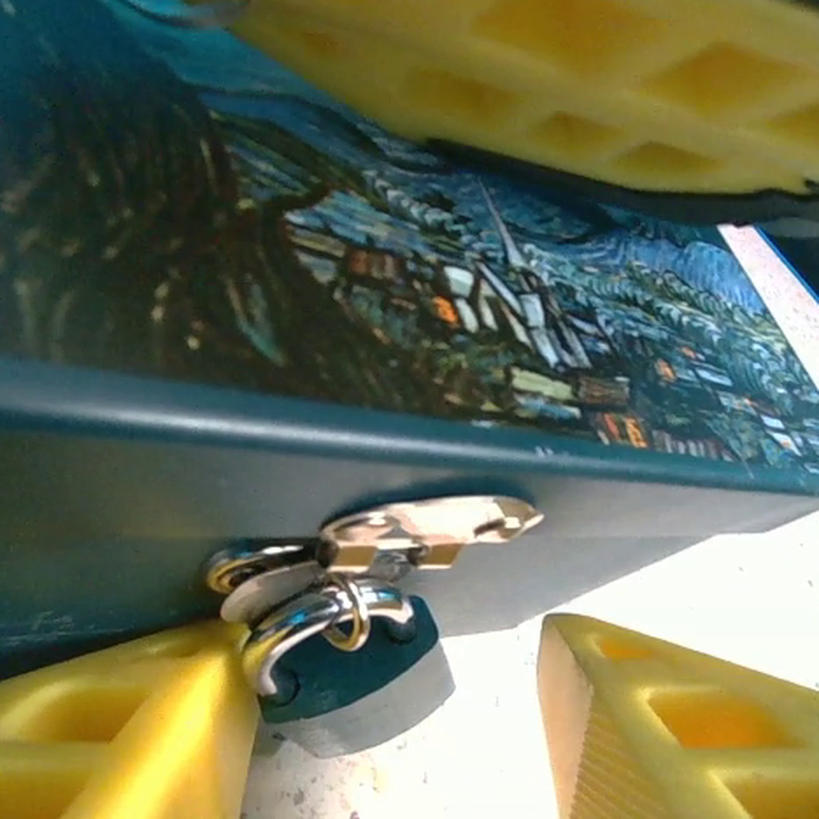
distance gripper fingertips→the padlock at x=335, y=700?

1.5 cm.

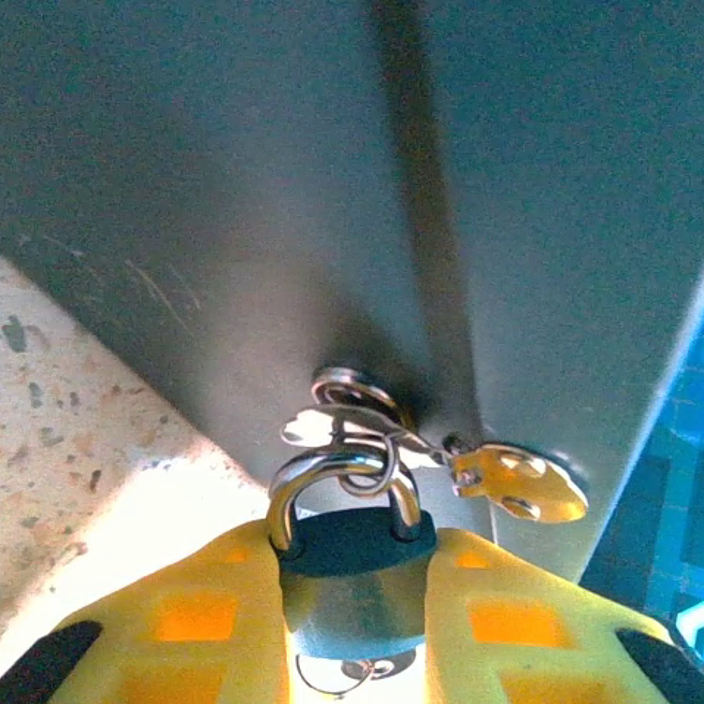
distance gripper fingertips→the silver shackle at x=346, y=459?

2.6 cm.

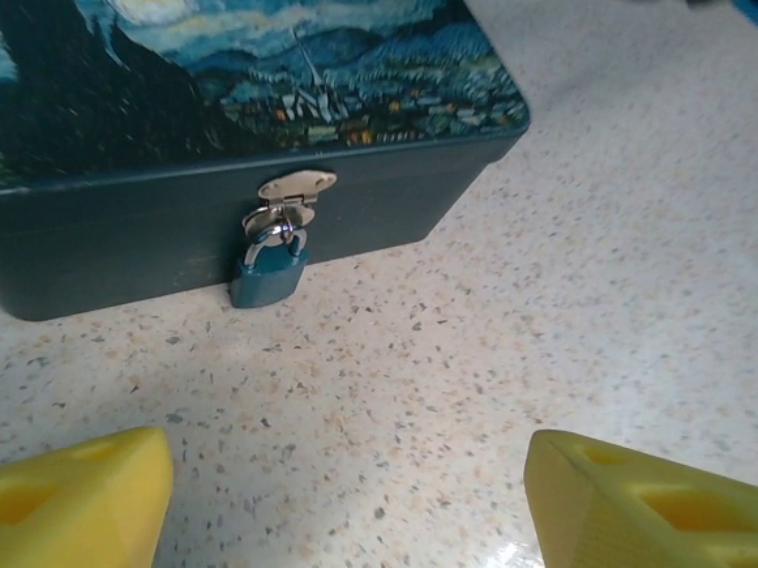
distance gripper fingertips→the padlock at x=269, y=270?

8.6 cm.

